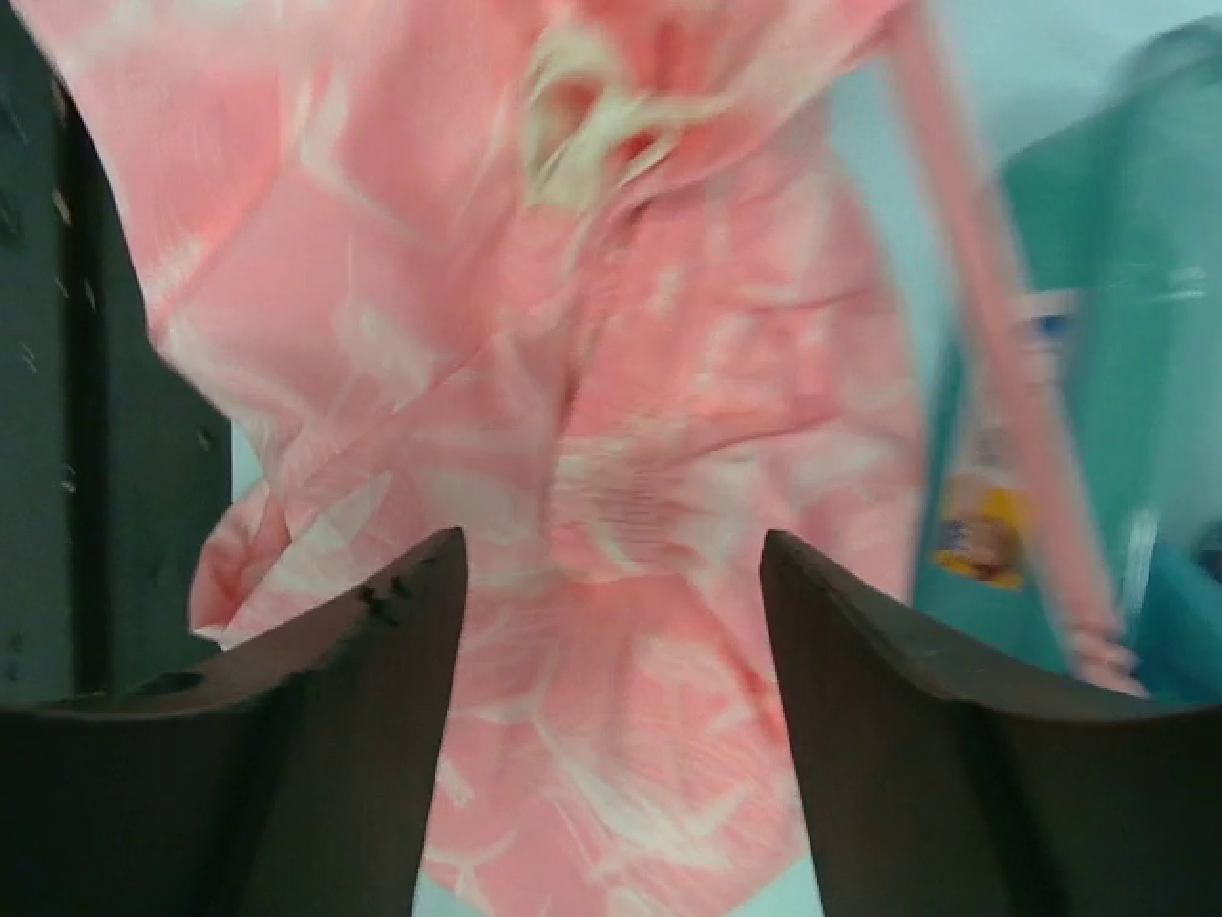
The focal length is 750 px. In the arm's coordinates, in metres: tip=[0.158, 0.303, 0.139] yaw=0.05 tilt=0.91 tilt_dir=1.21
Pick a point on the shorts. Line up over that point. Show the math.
Shorts: pixel (631, 480)
Spot straight below the gripper: (486, 498)
Gap right in the image ≈ 0.049 m
Gap up in the image ≈ 0.003 m
Image right, in the arm's axes = (cos(yaw), sin(yaw)) = (cos(0.05), sin(0.05)) = (0.999, 0.050)
Image up, in the arm's axes = (-sin(yaw), cos(yaw)) = (-0.050, 0.999)
Move = gap right × image right + gap up × image up = 0.049 × (0.999, 0.050) + 0.003 × (-0.050, 0.999) = (0.049, 0.005) m
Target = tip + move = (0.158, 0.303) + (0.049, 0.005) = (0.207, 0.308) m
Length of the move = √(0.049² + 0.005²) = 0.049 m
Lined up before the move (within 0.02 m)? 0.049 ≥ 0.02, so no
